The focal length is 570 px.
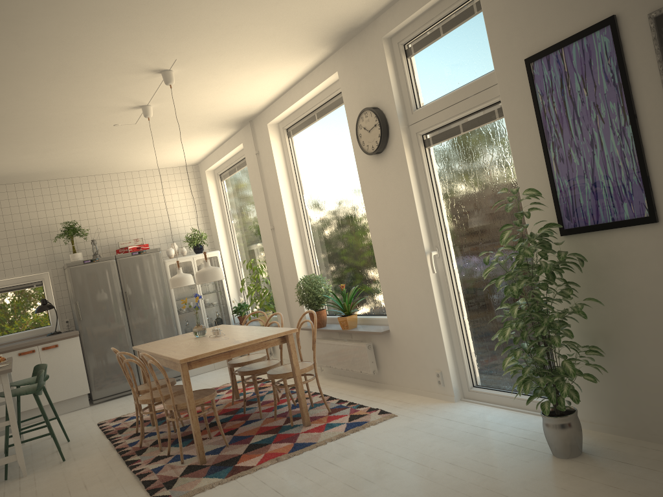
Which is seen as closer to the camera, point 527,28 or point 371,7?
point 527,28

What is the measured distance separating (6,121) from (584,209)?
458cm

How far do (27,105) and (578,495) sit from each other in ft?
15.3

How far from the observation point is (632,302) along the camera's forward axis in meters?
2.88

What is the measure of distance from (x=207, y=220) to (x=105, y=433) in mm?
3707

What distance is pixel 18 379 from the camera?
6.57m

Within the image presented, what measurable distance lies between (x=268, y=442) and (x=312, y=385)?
5.25ft

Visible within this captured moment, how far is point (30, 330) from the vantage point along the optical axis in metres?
7.31

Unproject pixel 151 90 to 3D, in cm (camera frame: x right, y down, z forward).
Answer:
(-152, -130, 485)

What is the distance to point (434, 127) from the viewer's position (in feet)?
13.3

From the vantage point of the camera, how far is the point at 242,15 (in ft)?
12.3

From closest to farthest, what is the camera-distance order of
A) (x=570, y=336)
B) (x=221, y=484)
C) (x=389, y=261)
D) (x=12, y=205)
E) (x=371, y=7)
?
(x=570, y=336) < (x=221, y=484) < (x=371, y=7) < (x=389, y=261) < (x=12, y=205)

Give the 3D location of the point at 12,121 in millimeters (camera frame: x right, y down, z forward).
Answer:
(-2735, -1049, 4925)

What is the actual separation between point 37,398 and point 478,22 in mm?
4446

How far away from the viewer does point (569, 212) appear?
3.09 metres

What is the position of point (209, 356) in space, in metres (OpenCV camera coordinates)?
(-0.87, 0.80, 4.08)

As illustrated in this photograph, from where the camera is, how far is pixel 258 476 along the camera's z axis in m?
3.54

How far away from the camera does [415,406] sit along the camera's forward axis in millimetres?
4338

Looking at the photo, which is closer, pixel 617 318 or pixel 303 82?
pixel 617 318

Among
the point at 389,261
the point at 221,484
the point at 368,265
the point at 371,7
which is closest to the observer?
the point at 221,484

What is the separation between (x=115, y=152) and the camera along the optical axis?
22.0 ft

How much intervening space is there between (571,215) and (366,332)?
2316 mm

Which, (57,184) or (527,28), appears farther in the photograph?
(57,184)
